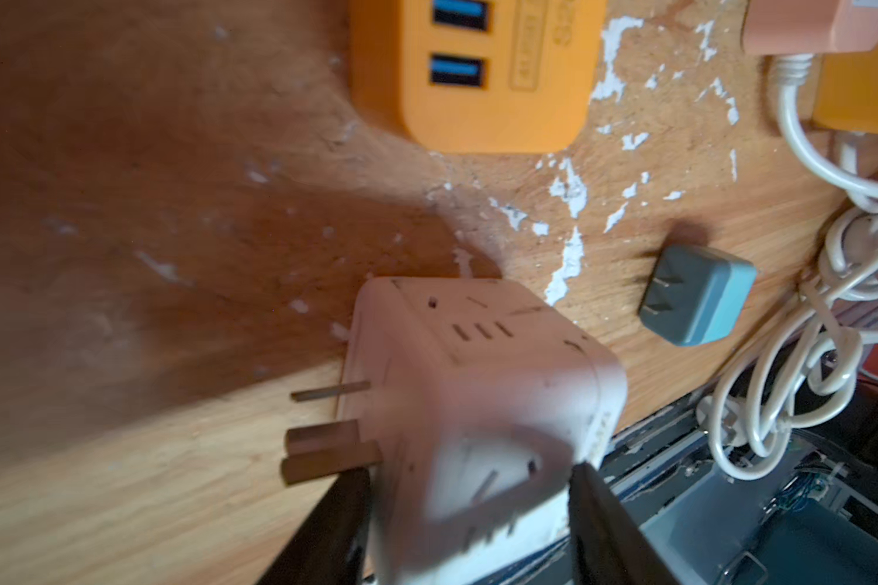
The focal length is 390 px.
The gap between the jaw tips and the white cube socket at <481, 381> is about 0.03 metres.
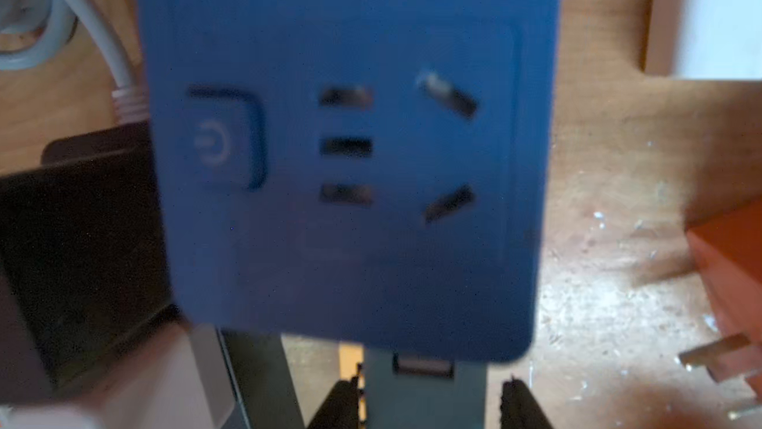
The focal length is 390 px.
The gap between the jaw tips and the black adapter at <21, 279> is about 0.09 metres.
